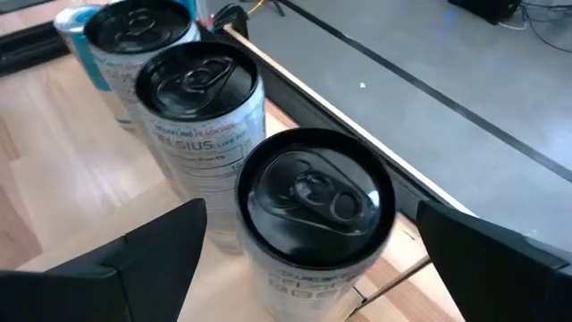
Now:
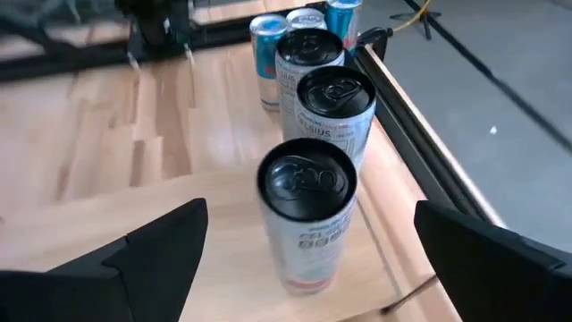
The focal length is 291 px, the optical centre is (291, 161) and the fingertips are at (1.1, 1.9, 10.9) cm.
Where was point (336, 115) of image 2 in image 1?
[211, 114]
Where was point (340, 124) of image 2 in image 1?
[221, 126]
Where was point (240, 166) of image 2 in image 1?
[117, 214]
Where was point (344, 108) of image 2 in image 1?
[220, 100]
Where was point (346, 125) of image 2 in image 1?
[231, 124]
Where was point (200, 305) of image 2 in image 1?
out of view
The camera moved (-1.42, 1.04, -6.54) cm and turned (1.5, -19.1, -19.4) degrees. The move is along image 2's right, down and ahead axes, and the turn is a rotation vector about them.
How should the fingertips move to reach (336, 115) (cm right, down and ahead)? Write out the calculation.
Match in image 1: (211, 114)
Lens distortion: small
Without the rotation = (211, 114) rotated by (-1.5, 19.1, 19.4) degrees = (326, 116)
Shift in x = 326 - 336 = -10 px
Pixels from centre = 326 - 291 = 35 px
Depth = (focal length × move right - pixels from centre × move ahead) / shift = (291 × (-1.42) - 35 × (-6.54)) / (-10) = (-413.22 - (-228.9)) / (-10) = -184.32 / (-10) = 18.4 cm
Right of the camera = (x - centre x) × depth / focal length = (336 - 291) × 18.4 / 291 = 2.8 cm
Down from the camera = (y - centre y) × depth / focal length = (115 - 161) × 18.4 / 291 = -2.9 cm
From the fingertips = (right, down, depth) - fingertips = (2.8, -2.9, 18.4) - (1.1, 1.9, 10.9) = (1.7, -4.8, 7.5) cm
Between the fingers? no
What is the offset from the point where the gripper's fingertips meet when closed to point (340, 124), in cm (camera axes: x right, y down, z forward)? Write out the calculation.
Match in image 1: (221, 126)
Lens distortion: small
Without the rotation = (221, 126) rotated by (-1.5, 19.1, 19.4) degrees = (332, 130)
Shift in x = 332 - 340 = -8 px, too small to triangulate
Depth ≈ 19.1 cm
Right of the camera = (x - centre x) × depth / focal length = (340 - 291) × 19.1 / 291 = 3.2 cm
Down from the camera = (y - centre y) × depth / focal length = (124 - 161) × 19.1 / 291 = -2.4 cm
From the fingertips = (right, down, depth) - fingertips = (3.2, -2.4, 19.1) - (1.1, 1.9, 10.9) = (2.1, -4.3, 8.2) cm
Between the fingers? no
